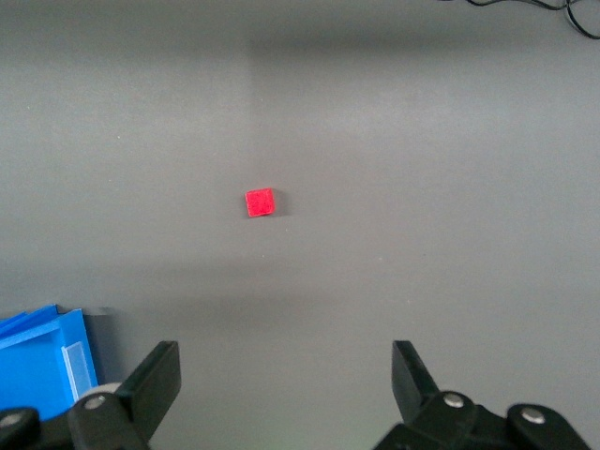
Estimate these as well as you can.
[request] what is distance of the surface at (537, 54) to the camera
I need it in cm. Say it as you would aloud.
[reply] Fifty-two centimetres.
[request] Distance of the surface at (277, 101) from the lens (cm)? Say it as you would aloud.
[reply] Fifty-five centimetres.
[request] What's the camera depth reading for the surface at (487, 157) (cm)? Say it as you would aloud.
[reply] Fifty-five centimetres.
[request] how far is it the surface at (316, 108) to the surface at (277, 101)
I need it in cm. Say it as you would aloud.
[reply] Six centimetres.
